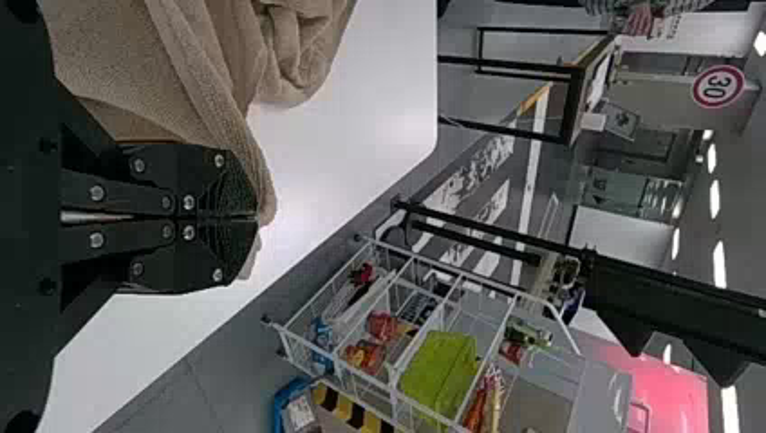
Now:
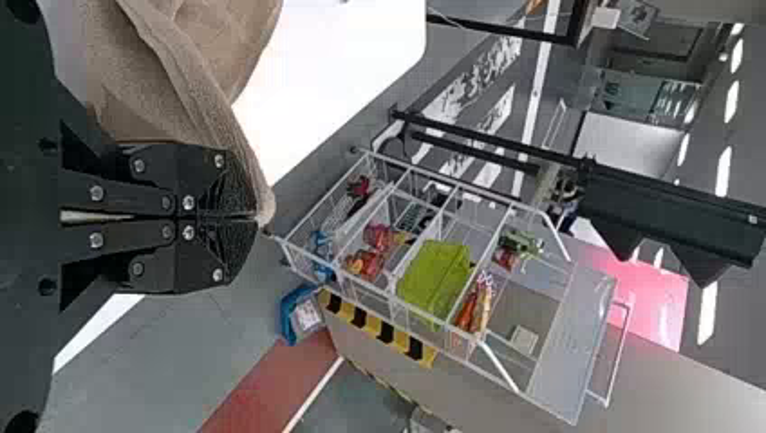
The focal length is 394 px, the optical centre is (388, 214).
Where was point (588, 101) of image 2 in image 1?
[578, 196]
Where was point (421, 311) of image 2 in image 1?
[427, 409]
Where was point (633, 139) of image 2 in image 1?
[625, 233]
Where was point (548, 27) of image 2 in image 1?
[537, 129]
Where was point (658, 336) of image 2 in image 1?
out of view
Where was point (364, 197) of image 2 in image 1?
[365, 285]
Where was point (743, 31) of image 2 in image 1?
[713, 137]
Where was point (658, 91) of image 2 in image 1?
[643, 187]
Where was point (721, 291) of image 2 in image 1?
[743, 391]
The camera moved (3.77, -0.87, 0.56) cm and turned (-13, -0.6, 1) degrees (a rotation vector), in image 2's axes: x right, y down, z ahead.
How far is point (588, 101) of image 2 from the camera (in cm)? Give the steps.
Match in image 1: (578, 196)
Lens distortion: small
Without the rotation = (578, 196) rotated by (13, 0.6, -1) degrees = (589, 100)
Disparity in x = 589 - 588 = 1 px, too small to triangulate
Estimated depth: about 1034.1 cm
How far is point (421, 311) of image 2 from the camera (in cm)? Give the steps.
Match in image 1: (427, 409)
Lens distortion: small
Without the rotation = (427, 409) rotated by (13, 0.6, -1) degrees = (430, 307)
Disparity in x = 430 - 421 = 9 px, too small to triangulate
Estimated depth: about 150.0 cm
